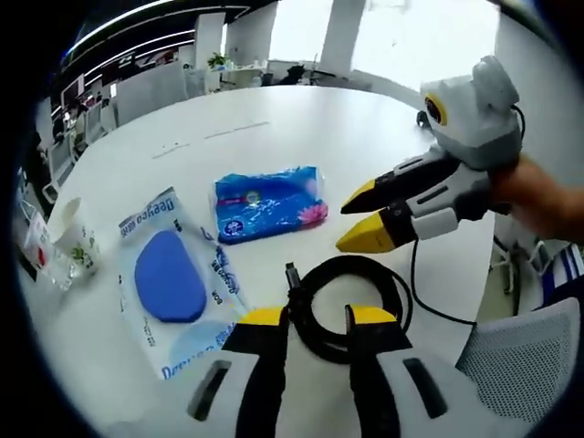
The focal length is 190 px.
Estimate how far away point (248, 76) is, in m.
2.558
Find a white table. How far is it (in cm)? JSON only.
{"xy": [274, 128], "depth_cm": 41.1}
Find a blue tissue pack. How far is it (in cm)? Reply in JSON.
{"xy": [269, 203], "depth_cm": 22.7}
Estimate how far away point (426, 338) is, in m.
0.149
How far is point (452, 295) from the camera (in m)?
0.186
